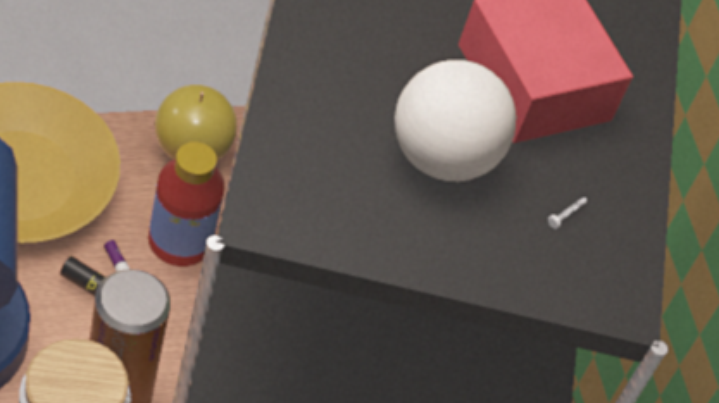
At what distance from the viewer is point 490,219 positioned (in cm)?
104.0

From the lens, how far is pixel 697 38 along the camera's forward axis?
1.503 m

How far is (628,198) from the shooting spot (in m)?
1.068

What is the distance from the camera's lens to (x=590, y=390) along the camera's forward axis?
1.749 m

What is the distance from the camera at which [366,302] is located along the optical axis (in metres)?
1.218

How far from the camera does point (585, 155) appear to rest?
3.548ft

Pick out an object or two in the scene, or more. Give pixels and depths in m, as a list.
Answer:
- can [133, 329]: 1.256 m
- ball [456, 121]: 1.000 m

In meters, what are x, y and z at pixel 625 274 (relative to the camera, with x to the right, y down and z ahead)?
(0.147, 0.041, 1.035)

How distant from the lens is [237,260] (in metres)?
1.005

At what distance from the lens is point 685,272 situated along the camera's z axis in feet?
5.070
